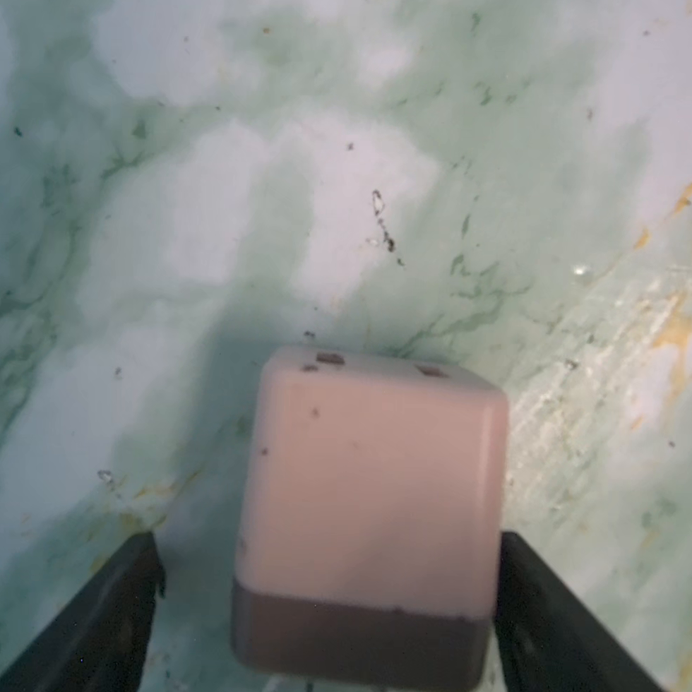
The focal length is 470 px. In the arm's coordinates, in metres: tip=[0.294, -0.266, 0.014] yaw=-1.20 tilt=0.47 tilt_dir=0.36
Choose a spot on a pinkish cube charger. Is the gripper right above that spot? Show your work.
Pinkish cube charger: pixel (369, 516)
Spot straight below the gripper: (314, 558)
Offset right in the image ≈ 0.008 m
Offset up in the image ≈ 0.018 m
Image right, in the arm's axes = (cos(yaw), sin(yaw)) = (cos(-1.20), sin(-1.20)) = (0.362, -0.932)
Image up, in the arm's axes = (-sin(yaw), cos(yaw)) = (0.932, 0.362)
Move = offset right × image right + offset up × image up = 0.008 × (0.362, -0.932) + 0.018 × (0.932, 0.362) = (0.020, -0.001) m
Goal = tip + move = (0.294, -0.266) + (0.020, -0.001) = (0.314, -0.267) m
Distance to move = √(0.020² + (-0.001)²) = 0.02002 m
Lined up (within 0.02 m)? 0.02002 ≥ 0.02, so no
